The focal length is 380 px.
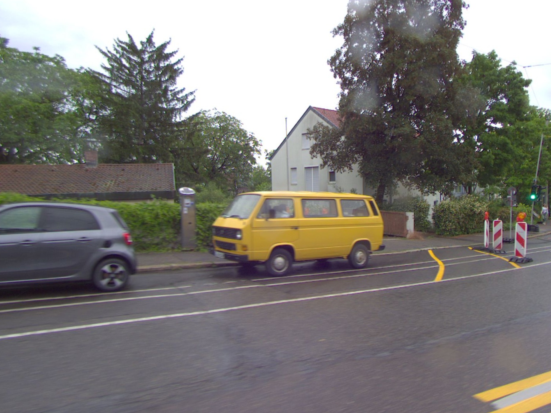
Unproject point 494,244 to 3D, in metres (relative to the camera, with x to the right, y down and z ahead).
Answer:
(8.05, 1.34, 13.93)

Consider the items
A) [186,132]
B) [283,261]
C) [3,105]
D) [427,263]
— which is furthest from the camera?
[186,132]

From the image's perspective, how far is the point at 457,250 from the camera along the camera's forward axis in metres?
13.1

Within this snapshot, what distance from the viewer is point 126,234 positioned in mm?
7180

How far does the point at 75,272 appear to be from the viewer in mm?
6734

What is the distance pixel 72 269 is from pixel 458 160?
20.5 m

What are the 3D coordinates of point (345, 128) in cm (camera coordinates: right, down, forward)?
(387, -415, 2109)

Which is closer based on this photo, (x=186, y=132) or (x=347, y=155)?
(x=347, y=155)

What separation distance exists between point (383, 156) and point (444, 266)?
17.6 meters

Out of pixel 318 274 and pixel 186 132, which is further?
pixel 186 132

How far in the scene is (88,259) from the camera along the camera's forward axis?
6812mm

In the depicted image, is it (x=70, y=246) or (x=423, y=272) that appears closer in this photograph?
(x=70, y=246)

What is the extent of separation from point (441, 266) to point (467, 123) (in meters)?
18.0

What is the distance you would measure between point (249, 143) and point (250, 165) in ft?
16.4

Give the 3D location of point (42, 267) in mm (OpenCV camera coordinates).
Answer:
(-3836, 965, 6422)

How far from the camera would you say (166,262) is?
9246mm

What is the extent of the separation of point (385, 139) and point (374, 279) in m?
13.8

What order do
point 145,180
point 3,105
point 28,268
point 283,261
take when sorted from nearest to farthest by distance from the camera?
point 28,268 → point 283,261 → point 145,180 → point 3,105

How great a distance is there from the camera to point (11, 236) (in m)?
6.27

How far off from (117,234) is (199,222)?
4.76m

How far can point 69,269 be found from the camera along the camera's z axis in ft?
21.8

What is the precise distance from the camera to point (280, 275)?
8608 mm

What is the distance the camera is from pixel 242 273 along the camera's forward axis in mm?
8290
